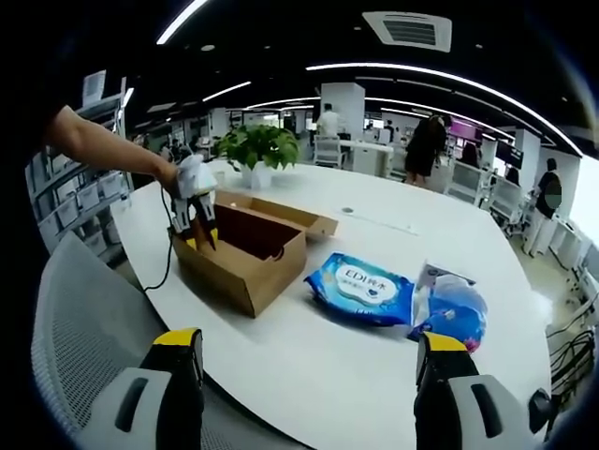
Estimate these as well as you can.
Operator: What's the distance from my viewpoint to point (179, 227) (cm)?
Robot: Its depth is about 32.6 centimeters.
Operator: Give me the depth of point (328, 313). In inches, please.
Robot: Approximately 12.3 inches.
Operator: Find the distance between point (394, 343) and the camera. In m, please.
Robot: Approximately 0.256 meters.
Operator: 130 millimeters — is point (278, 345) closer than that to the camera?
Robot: No
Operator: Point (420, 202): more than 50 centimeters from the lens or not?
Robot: Yes
